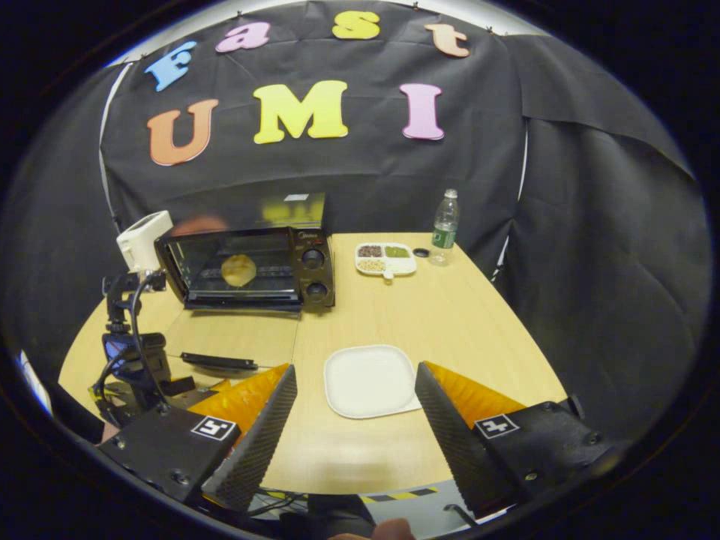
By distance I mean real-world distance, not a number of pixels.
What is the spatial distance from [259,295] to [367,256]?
302 millimetres

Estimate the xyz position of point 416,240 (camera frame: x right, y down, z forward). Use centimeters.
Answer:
(18.2, -10.8, 75.3)

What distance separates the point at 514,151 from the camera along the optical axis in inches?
30.03

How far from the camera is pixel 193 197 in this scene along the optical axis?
0.757 m

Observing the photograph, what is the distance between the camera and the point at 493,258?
1.031m

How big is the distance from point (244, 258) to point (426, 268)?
443mm

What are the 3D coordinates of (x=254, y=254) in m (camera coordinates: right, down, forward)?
(-0.269, -0.046, 0.572)

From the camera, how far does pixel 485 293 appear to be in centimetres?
51.7

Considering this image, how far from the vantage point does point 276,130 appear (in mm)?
716

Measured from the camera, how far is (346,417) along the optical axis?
27.5 centimetres

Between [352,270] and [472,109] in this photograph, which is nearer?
[352,270]

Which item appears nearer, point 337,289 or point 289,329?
point 289,329

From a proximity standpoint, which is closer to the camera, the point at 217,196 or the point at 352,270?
the point at 352,270

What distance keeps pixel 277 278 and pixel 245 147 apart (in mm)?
648

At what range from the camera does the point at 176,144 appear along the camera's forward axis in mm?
604

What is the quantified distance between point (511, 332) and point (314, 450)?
1.411 feet

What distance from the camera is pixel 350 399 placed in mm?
303
